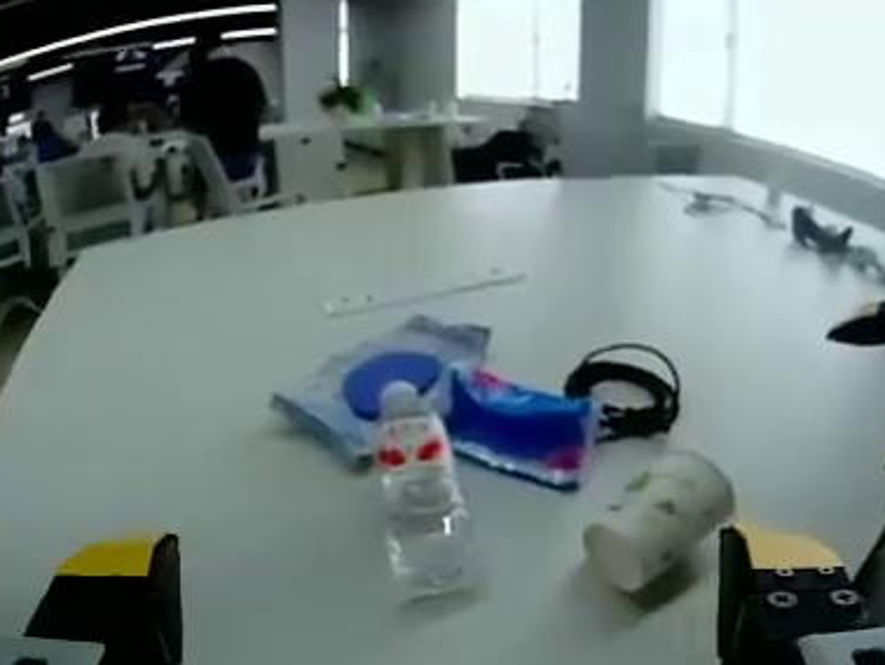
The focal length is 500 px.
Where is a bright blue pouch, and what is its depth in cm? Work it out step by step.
Pixel: (513, 429)
Endpoints: (449, 411), (592, 449)
Size in pixels = sqrt((592 - 449)^2 + (449 - 411)^2) = 148 px
Actual size: about 12.1 cm
Distance from the camera = focal length * actual size / size in pixels = 500 * 12.1 / 148 = 40.9 cm
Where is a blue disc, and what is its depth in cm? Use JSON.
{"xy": [420, 371], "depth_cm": 47.7}
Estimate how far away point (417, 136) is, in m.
3.672
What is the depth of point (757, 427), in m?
0.397
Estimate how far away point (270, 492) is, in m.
0.344
